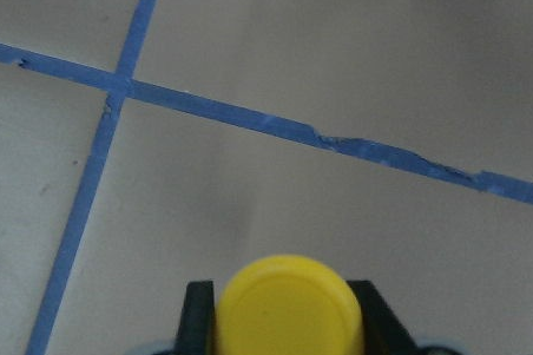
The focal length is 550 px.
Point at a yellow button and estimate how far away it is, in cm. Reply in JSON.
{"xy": [289, 327], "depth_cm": 13.9}
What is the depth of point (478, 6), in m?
0.271
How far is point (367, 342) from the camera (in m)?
0.137
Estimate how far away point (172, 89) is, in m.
0.287
